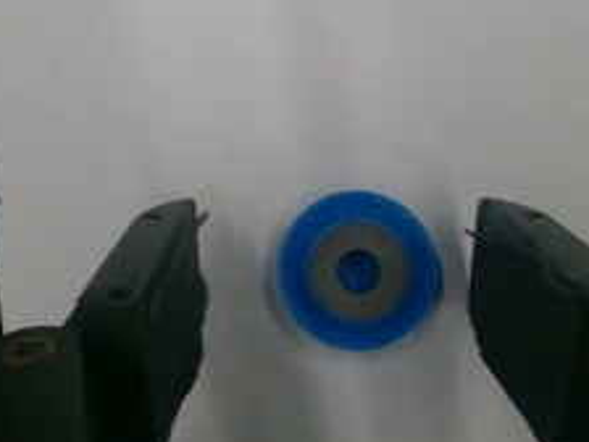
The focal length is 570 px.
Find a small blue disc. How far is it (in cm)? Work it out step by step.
Position in the image: (358, 256)
Endpoints: (301, 214), (414, 327)
Span in pixels = sqrt((414 - 301)**2 + (327 - 214)**2) = 160 px
Physical span ~ 2.9 cm
Distance from the camera = focal length * physical span / span in pixels = 570 * 2.9 / 160 = 10.3 cm
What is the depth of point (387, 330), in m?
0.105
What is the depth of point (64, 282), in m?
0.114
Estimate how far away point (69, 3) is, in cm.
11.6
